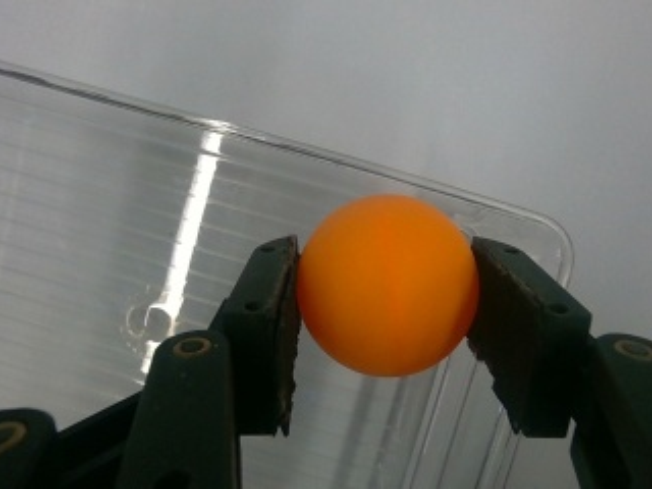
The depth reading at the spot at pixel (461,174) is 7 in.
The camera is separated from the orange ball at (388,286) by 3 in.
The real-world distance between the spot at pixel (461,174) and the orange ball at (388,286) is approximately 5 in.
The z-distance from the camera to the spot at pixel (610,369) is 2 in.
